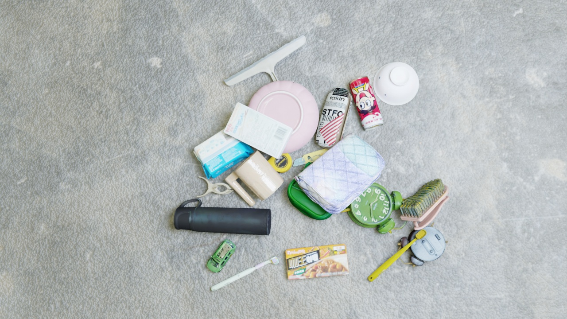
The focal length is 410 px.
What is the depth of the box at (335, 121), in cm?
106.4
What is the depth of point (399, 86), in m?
1.012
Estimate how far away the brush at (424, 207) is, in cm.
98.8
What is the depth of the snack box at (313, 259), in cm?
102.7
